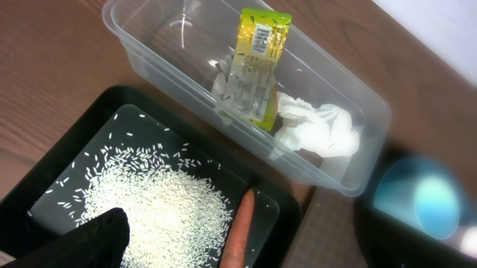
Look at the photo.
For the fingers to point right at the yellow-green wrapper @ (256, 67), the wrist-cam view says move up.
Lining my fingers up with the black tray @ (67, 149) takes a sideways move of 7.2 in left.
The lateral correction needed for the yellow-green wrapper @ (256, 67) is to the right.
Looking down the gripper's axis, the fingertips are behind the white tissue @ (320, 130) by 8.2 in.
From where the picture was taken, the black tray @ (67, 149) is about 10.0 in away.
